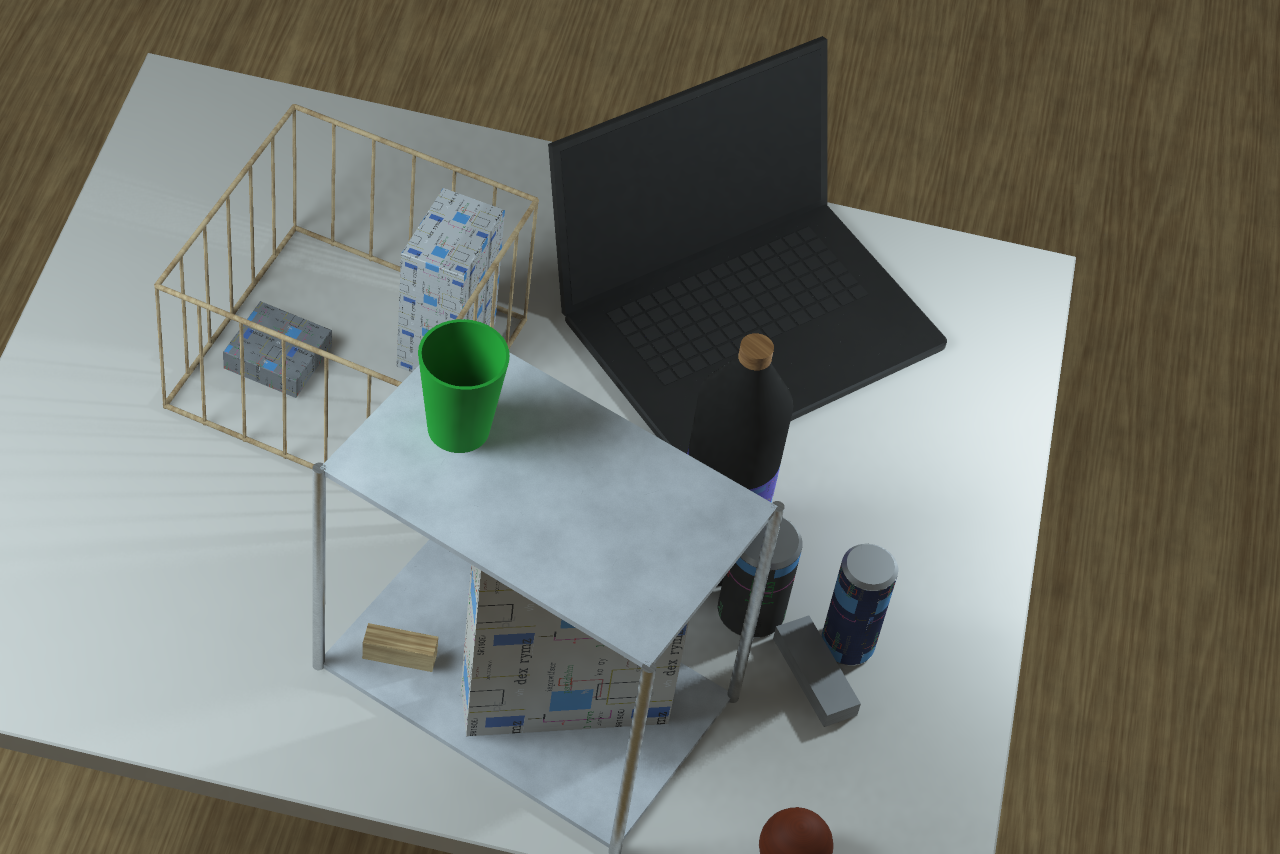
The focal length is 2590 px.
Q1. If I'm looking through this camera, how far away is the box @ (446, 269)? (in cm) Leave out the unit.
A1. 251

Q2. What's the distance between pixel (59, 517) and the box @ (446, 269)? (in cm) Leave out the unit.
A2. 44

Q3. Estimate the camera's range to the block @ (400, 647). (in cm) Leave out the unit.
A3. 240

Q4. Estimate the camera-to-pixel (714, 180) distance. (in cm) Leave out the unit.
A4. 273

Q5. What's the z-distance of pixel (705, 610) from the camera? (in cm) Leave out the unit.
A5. 250

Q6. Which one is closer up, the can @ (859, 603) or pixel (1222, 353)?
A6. can @ (859, 603)

